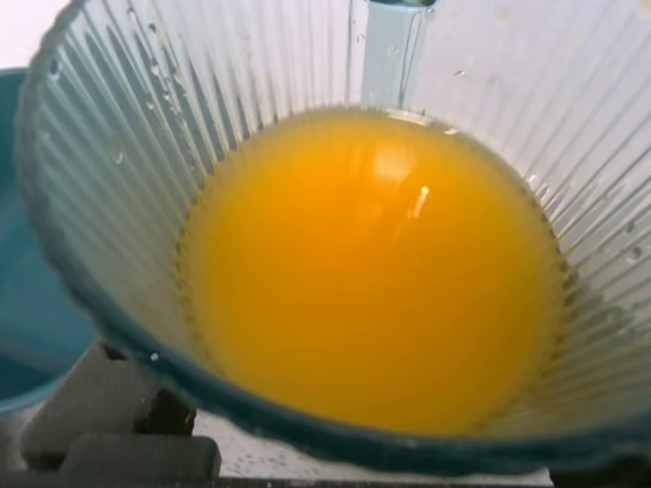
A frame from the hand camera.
Prompt: Depth estimate for the surface at x=7, y=88, please. [centimeters]
Response: 31.0 cm.

Prompt: How far off is the surface at x=72, y=339 from whoever took this picture (centimeters)?
Response: 29.6 cm.

Prompt: Camera-to-surface at x=7, y=330 range (centimeters)?
Response: 29.8 cm.

Prompt: Depth comparison between the surface at x=2, y=358 and the surface at x=29, y=405: which is farther?
Response: The surface at x=2, y=358.

